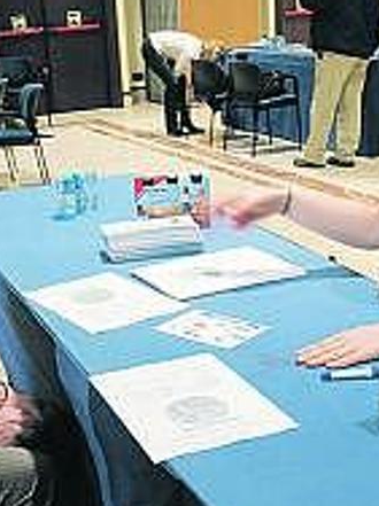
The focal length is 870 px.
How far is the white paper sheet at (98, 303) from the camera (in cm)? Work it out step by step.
Opposite edges: (27, 295), (187, 306)
Real size ~ 34.2 cm
Size in the image = sqrt((187 - 27)**2 + (306 - 295)**2) = 160 px
Distance from the camera = focal length * real size / size in the image = 870 * 34.2 / 160 = 186.0 cm
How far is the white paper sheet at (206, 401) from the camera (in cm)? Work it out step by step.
Opposite edges: (89, 379), (297, 426)
Real size ~ 33.4 cm
Size in the image = sqrt((297 - 89)**2 + (426 - 379)**2) = 213 px
Distance from the camera = focal length * real size / size in the image = 870 * 33.4 / 213 = 136.4 cm
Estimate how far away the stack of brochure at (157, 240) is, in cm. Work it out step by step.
Opposite edges: (100, 244), (201, 231)
Real size ~ 25.7 cm
Size in the image = sqrt((201 - 100)**2 + (244 - 231)**2) = 102 px
Distance from the camera = focal length * real size / size in the image = 870 * 25.7 / 102 = 219.2 cm
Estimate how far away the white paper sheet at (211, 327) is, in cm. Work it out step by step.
Opposite edges: (155, 327), (268, 328)
Real size ~ 21.8 cm
Size in the image = sqrt((268 - 155)**2 + (328 - 327)**2) = 113 px
Distance from the camera = focal length * real size / size in the image = 870 * 21.8 / 113 = 167.8 cm
